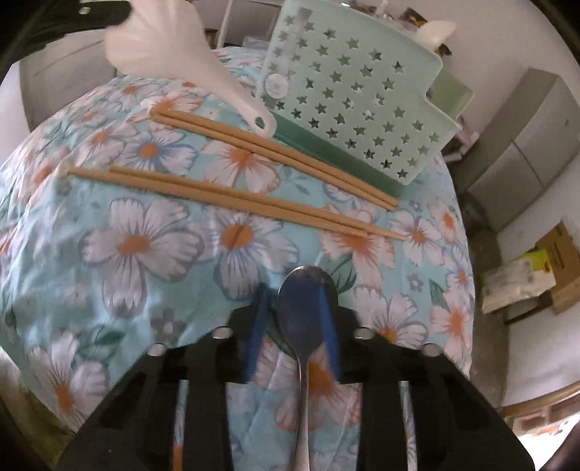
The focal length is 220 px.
1. Is the camera more than 0.081 metres away from the metal spoon at <305, 319>? True or false?
true
2. Which is farther from the spot the photo was taken from, the spot at <315, 391> or the spot at <343, 64>?
the spot at <343, 64>
3. Length of the straight line joining the spot at <288, 405> and the metal spoon at <305, 319>?
approximately 0.052 metres
